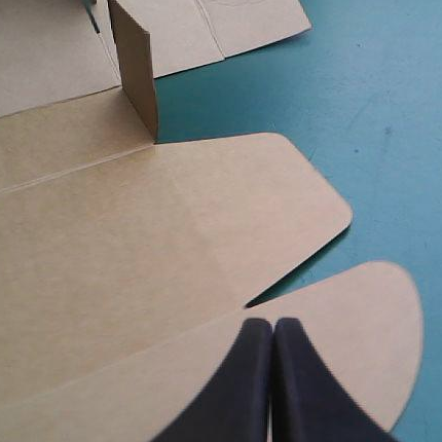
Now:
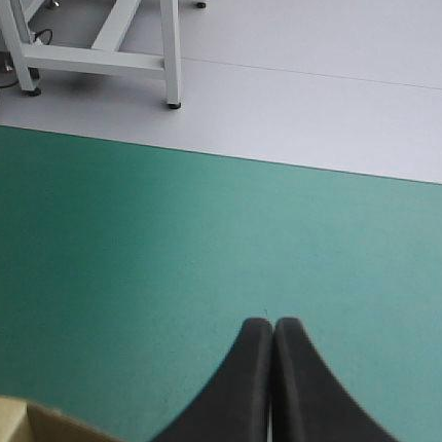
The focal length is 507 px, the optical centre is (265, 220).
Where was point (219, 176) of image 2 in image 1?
out of view
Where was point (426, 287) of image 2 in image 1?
out of view
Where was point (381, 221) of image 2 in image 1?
out of view
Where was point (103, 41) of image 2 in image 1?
out of view
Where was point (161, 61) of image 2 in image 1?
out of view
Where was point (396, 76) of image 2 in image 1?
out of view
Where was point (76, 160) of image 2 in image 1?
out of view
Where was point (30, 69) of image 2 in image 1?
out of view
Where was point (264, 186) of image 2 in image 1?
out of view
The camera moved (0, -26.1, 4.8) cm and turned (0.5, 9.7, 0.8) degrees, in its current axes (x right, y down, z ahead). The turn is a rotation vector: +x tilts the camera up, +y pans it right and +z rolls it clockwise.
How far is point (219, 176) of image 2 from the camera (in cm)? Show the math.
In image 1: out of view, so can't triangulate
Depth ~ 60.6 cm
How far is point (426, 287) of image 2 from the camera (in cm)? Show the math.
In image 1: out of view, so can't triangulate
Depth ~ 51.4 cm
